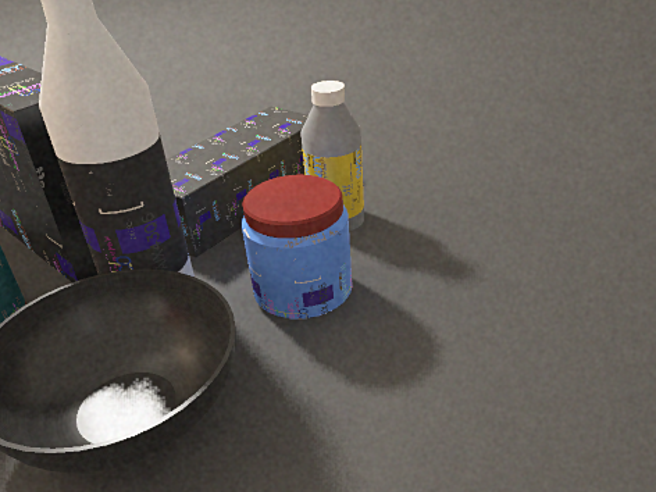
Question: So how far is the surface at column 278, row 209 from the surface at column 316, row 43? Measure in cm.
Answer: 77.2 centimetres.

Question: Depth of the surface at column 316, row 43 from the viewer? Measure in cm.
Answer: 118.1 centimetres.

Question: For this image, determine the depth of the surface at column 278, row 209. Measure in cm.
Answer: 48.9 centimetres.

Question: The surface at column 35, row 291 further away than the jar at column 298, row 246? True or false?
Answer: True.

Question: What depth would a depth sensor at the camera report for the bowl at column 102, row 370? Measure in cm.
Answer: 48.0 centimetres.

